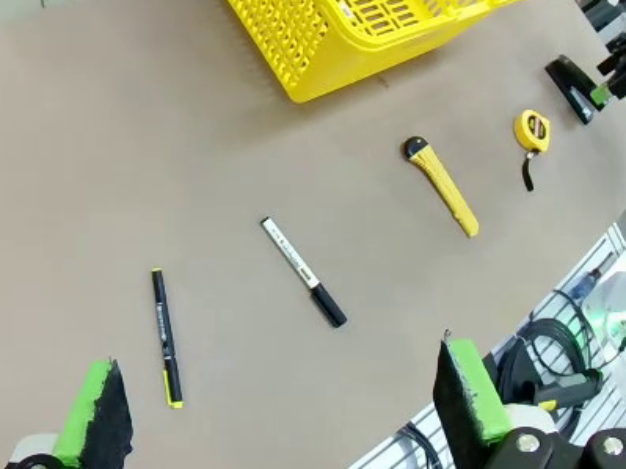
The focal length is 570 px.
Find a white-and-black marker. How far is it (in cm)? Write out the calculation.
Pixel: (319, 292)
Edge pixels: (264, 218), (341, 325)
Apparent size = sqrt((341 - 264)**2 + (325 - 218)**2) = 132 px
Real size ~ 13.8 cm
Distance = focal length * real size / apparent size = 570 * 13.8 / 132 = 59.6 cm
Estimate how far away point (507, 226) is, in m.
0.692
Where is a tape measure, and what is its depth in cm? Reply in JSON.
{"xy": [531, 124], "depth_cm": 74.7}
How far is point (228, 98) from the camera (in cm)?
63.1
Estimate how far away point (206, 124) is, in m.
0.612
